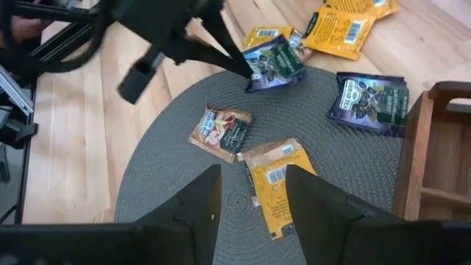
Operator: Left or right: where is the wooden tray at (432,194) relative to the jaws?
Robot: right
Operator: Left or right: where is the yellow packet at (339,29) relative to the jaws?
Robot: right
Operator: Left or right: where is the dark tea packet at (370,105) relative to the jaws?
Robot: right
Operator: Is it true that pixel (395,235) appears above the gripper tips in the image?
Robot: no
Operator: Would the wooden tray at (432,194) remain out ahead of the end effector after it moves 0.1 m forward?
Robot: no
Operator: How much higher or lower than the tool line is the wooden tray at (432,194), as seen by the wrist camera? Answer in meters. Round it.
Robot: 0.05 m down
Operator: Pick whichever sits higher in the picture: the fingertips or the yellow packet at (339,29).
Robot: the yellow packet at (339,29)
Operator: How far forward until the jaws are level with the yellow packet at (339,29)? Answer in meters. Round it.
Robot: 0.22 m
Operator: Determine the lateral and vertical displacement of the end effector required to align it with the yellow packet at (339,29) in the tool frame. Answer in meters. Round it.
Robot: 0.12 m right / 0.07 m up
